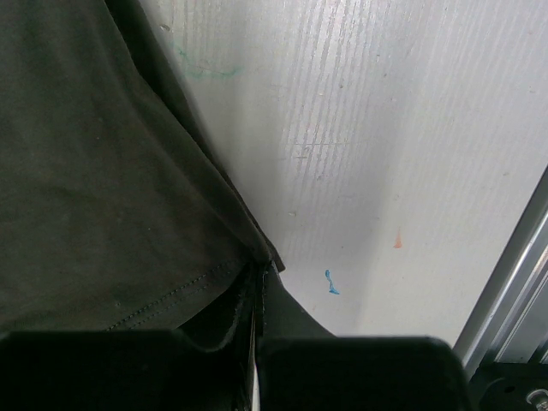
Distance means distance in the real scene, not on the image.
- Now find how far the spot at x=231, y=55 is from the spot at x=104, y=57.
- 0.040 m
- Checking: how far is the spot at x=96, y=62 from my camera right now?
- 0.104 m
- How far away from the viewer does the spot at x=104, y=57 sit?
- 0.103 m
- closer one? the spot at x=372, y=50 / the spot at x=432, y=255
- the spot at x=372, y=50
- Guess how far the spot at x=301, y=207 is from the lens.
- 0.139 m
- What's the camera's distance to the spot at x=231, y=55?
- 0.110 m
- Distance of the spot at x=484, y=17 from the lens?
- 0.112 m
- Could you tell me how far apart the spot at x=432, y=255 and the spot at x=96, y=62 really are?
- 0.156 m
